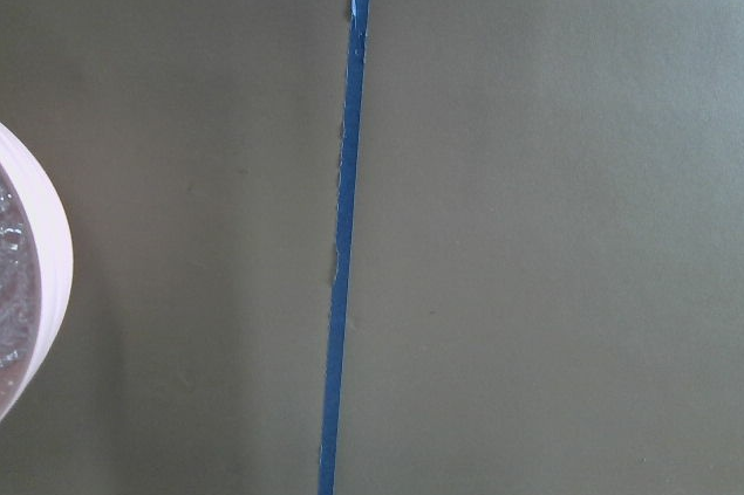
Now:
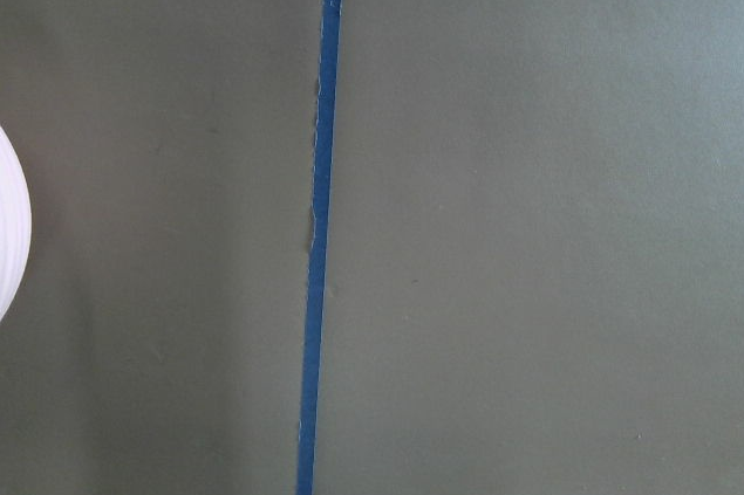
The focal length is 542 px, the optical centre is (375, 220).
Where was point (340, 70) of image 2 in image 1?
[363, 115]
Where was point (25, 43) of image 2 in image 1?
[64, 89]
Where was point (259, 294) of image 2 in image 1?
[284, 325]
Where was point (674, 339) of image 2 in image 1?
[678, 368]
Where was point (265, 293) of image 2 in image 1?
[290, 324]
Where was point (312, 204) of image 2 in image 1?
[335, 240]
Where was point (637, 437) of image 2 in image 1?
[643, 460]
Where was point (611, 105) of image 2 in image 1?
[620, 148]
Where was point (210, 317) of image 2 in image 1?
[237, 347]
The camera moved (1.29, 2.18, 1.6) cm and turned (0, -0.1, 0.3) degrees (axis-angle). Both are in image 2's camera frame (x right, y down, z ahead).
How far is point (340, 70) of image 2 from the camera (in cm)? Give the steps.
Match in image 1: (363, 115)
Lens distortion: small
Without the rotation = (363, 115) rotated by (0, 0.1, -0.3) degrees = (363, 115)
Shift in y = 115 - 70 = 45 px
Pixels from centre = 115 - 220 = -105 px
Depth = (focal length * move down - pixels from centre * move ahead) / shift = (542 * 2.18 - (-105) * 1.6) / 45 = (1181.56 - (-168)) / 45 = 1349.56 / 45 = 30.0 cm
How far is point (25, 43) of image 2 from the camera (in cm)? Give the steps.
Match in image 1: (64, 89)
Lens distortion: small
Without the rotation = (64, 89) rotated by (0, 0.1, -0.3) degrees = (65, 91)
Shift in y = 91 - 43 = 48 px
Pixels from centre = 91 - 220 = -129 px
Depth = (focal length * move down - pixels from centre * move ahead) / shift = (542 * 2.18 - (-129) * 1.6) / 48 = (1181.56 - (-206.4)) / 48 = 1387.96 / 48 = 28.9 cm
